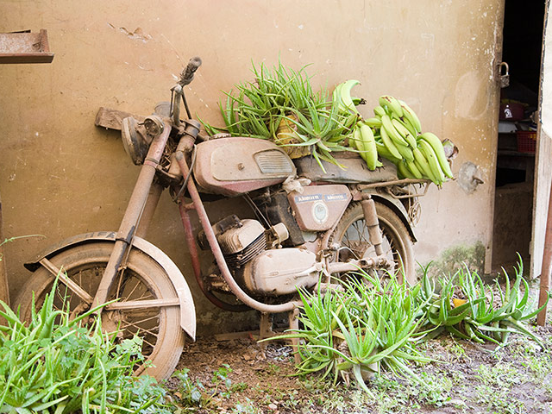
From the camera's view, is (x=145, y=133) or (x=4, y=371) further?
(x=145, y=133)

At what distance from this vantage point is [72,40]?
279cm

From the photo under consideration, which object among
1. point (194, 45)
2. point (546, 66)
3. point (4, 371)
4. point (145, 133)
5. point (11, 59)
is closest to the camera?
point (4, 371)

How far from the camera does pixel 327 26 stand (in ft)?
12.2

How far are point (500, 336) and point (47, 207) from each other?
9.27 ft

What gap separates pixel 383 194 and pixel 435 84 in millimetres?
1335

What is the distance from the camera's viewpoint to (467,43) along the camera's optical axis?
4590 millimetres

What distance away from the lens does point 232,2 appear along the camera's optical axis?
3.28m

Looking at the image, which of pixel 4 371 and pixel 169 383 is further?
pixel 169 383

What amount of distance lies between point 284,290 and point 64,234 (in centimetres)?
126

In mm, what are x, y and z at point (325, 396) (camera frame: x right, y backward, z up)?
(243, -2535, -929)

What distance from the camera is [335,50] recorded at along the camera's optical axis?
3.79 m

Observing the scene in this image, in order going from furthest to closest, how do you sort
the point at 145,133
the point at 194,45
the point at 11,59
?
1. the point at 194,45
2. the point at 145,133
3. the point at 11,59

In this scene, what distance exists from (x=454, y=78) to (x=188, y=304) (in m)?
3.25

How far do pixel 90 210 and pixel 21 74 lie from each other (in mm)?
791

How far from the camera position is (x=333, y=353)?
2.61m

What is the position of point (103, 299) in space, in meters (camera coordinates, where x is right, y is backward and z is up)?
(-0.80, -2.39, -0.43)

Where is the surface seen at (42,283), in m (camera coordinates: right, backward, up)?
(-1.12, -2.47, -0.37)

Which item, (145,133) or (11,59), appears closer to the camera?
(11,59)

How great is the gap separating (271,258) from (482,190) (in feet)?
9.41

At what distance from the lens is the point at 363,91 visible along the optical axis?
3.98 metres

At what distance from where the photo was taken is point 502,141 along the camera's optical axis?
6621 millimetres

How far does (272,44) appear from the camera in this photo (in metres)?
3.47
